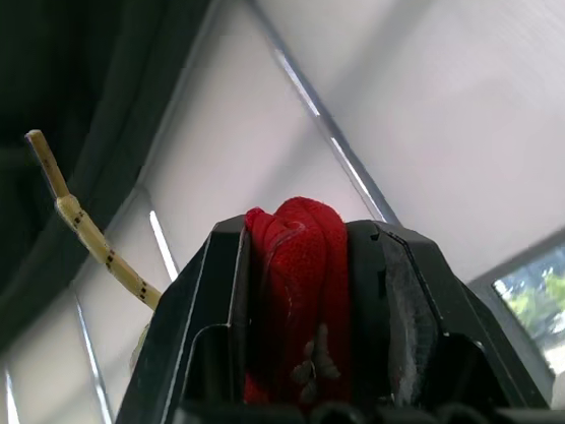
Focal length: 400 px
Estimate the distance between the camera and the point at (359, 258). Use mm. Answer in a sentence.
The point at (359, 258) has a depth from the camera of 83 millimeters.
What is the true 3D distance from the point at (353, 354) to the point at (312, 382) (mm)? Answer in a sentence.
Taking depth into account, the point at (353, 354) and the point at (312, 382) are 10 millimeters apart.
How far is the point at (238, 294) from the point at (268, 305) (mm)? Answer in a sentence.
As the crow flies, the point at (238, 294) to the point at (268, 305) is 10 millimeters.
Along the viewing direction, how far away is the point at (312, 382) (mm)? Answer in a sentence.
The point at (312, 382) is at a depth of 77 millimeters.
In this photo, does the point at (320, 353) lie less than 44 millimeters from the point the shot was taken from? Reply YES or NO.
NO
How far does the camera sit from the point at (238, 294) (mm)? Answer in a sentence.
The camera is separated from the point at (238, 294) by 69 millimeters.
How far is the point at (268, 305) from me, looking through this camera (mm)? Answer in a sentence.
The picture puts the point at (268, 305) at a depth of 77 millimeters.
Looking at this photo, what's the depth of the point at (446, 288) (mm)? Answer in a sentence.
Measured from the camera, the point at (446, 288) is 68 millimeters away.
